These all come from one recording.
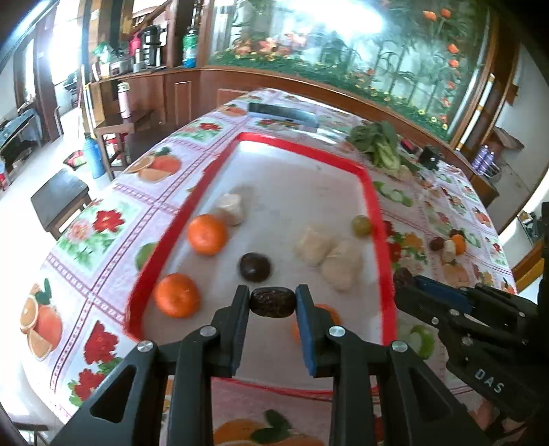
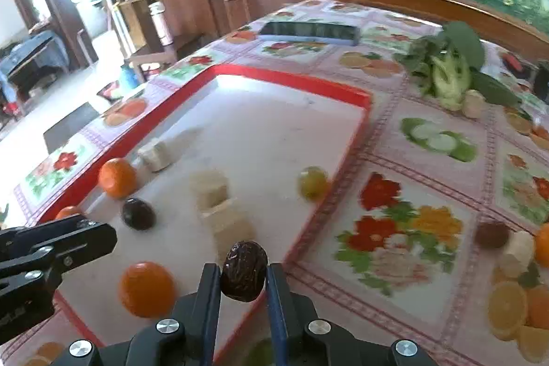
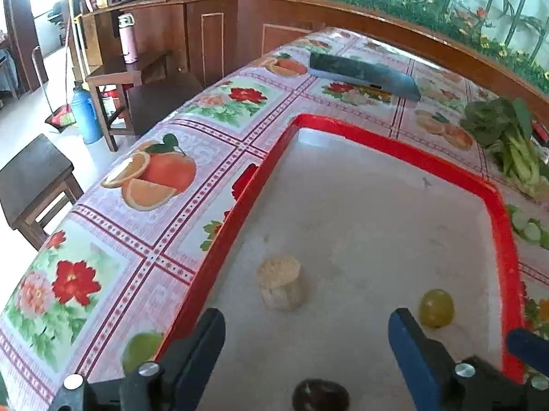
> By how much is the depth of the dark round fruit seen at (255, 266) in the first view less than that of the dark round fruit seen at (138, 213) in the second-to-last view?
5 cm.
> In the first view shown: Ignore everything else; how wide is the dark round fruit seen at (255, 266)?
Approximately 3 cm.
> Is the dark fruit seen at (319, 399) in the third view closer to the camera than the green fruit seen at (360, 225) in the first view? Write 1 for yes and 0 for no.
1
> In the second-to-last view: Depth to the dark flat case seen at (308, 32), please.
Approximately 40 cm.
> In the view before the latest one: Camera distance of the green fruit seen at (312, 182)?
Approximately 20 cm.
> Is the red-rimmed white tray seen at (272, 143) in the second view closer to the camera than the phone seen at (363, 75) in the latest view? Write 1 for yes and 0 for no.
1
